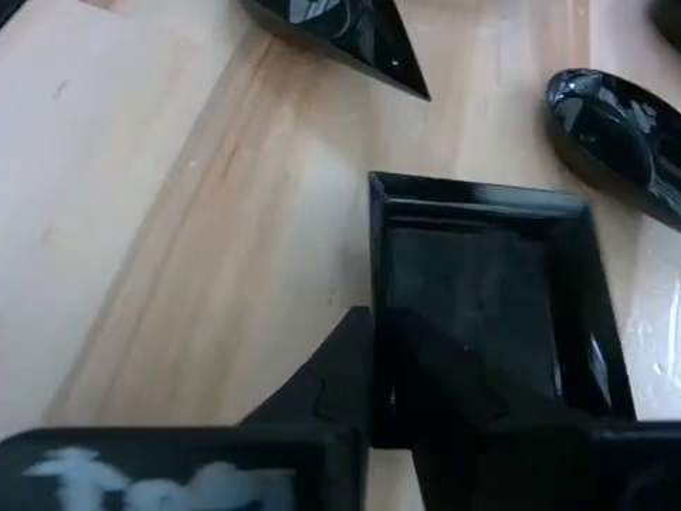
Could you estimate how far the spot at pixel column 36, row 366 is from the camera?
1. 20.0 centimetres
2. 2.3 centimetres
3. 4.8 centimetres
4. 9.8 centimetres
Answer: 4
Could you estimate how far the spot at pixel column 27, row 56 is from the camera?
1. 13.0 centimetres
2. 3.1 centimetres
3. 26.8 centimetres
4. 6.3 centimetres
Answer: 1
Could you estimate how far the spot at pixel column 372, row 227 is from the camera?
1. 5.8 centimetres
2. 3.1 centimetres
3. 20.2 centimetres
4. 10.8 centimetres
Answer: 4
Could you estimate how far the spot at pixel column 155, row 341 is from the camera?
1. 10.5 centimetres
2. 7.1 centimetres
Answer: 1
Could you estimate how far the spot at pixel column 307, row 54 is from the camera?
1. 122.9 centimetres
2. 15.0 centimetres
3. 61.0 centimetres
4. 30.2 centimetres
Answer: 2
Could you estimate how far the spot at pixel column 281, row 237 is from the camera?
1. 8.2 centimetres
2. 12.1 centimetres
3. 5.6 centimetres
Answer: 2
